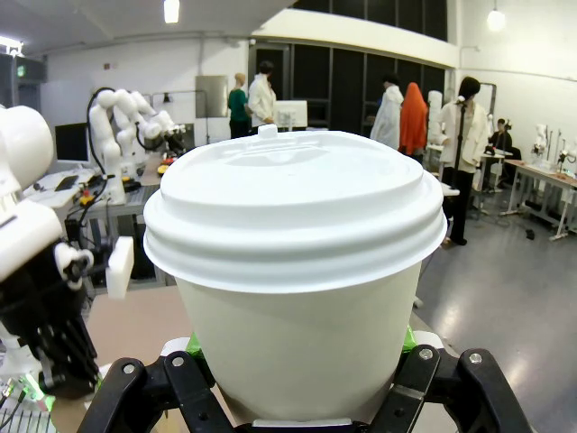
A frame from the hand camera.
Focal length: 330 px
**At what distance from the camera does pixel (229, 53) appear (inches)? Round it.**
Somewhere near 225 in.

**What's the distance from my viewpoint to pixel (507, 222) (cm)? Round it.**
It's about 388 cm away.

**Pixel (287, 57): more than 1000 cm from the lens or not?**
No

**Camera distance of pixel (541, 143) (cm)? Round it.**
373 cm, roughly.

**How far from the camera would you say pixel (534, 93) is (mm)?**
Approximately 4825 mm.

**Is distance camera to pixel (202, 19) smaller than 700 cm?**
Yes

